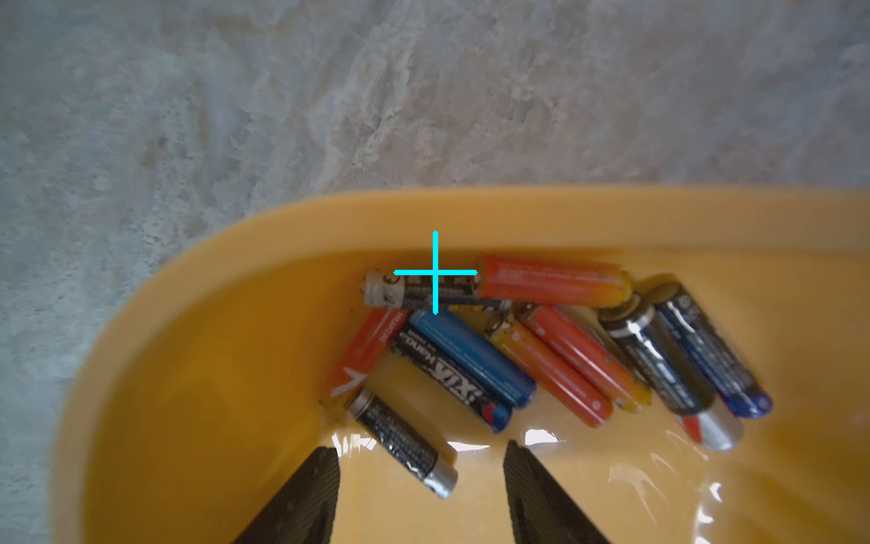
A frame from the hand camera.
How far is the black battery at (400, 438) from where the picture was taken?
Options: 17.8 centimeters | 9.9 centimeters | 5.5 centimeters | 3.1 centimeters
9.9 centimeters
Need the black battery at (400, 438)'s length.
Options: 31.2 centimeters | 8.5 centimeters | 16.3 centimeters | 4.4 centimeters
4.4 centimeters
